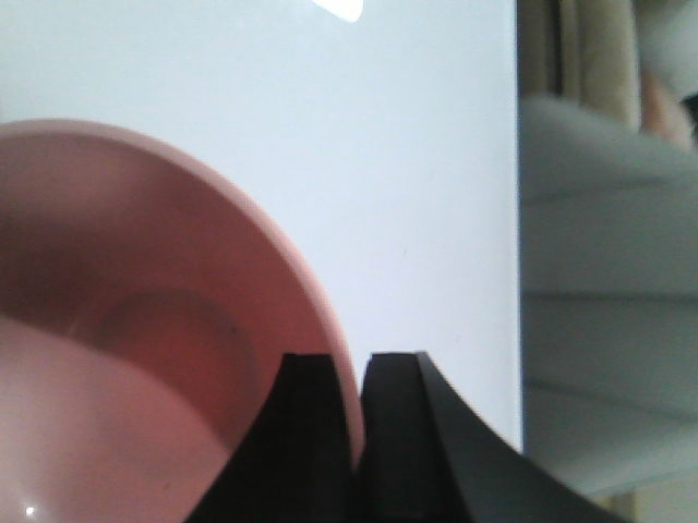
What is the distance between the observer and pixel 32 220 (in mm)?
141

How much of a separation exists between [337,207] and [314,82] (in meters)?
0.099

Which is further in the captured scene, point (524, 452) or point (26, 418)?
point (524, 452)

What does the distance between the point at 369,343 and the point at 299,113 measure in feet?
0.621

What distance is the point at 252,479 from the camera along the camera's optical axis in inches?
3.03

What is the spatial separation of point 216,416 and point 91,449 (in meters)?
0.039

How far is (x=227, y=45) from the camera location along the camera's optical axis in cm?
36.5

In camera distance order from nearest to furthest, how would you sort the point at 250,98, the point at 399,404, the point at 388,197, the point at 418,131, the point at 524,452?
the point at 399,404 → the point at 250,98 → the point at 388,197 → the point at 418,131 → the point at 524,452

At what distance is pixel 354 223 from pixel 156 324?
0.276 metres

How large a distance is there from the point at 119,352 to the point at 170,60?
22.1cm

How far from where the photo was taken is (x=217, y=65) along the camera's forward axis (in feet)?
1.174

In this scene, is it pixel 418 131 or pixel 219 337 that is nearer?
pixel 219 337

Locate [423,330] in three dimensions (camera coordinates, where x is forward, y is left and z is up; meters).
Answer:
(0.492, -0.072, -0.075)

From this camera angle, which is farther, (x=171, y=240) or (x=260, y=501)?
(x=171, y=240)

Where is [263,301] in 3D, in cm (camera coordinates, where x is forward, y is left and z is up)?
(16.7, 2.6, -1.6)

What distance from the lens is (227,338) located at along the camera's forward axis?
6.87 inches

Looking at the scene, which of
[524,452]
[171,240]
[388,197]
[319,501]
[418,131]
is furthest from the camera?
[524,452]

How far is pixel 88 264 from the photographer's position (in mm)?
162

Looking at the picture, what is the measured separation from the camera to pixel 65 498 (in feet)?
0.540

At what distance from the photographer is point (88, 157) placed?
13.1 cm

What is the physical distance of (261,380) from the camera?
0.172m

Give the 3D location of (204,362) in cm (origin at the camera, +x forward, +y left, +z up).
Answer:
(17.5, 4.6, -3.7)

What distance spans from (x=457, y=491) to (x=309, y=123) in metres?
0.365
